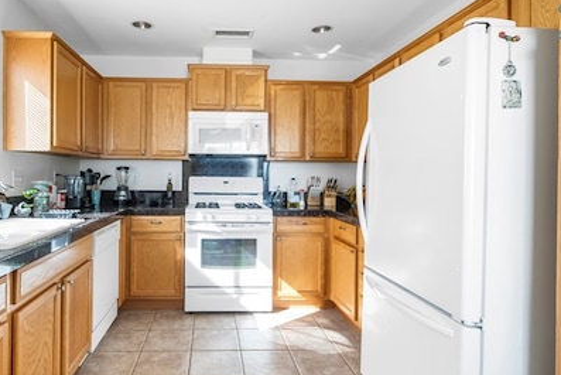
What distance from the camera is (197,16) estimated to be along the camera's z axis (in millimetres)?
2936

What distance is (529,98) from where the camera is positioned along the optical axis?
147 centimetres

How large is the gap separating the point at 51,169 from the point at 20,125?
0.84m

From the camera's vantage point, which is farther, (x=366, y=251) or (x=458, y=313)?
(x=366, y=251)

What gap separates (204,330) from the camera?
2.94 m

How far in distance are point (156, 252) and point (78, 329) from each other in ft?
4.25

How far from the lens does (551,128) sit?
1479 mm

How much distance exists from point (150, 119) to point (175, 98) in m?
0.32

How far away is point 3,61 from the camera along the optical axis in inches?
89.9

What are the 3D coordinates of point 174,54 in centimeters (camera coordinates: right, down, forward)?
(-108, -132, 382)

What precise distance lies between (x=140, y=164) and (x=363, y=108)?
2.24 meters

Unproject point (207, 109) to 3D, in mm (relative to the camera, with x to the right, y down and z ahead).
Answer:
(-718, -728, 3641)

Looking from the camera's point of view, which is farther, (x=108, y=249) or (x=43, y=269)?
(x=108, y=249)

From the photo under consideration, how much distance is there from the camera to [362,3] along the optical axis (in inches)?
113

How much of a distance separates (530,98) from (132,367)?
238 cm

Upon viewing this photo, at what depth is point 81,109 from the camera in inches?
115

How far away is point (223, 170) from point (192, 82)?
35.5 inches

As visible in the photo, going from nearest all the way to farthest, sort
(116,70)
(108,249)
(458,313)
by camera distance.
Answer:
(458,313)
(108,249)
(116,70)

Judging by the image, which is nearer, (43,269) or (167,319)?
(43,269)

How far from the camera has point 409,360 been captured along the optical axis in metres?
1.72

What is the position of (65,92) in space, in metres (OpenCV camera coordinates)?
(-1.54, -0.68, 2.62)

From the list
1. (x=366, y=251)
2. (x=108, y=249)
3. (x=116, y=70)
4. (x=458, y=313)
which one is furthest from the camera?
(x=116, y=70)

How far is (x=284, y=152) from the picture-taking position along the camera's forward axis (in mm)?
3916
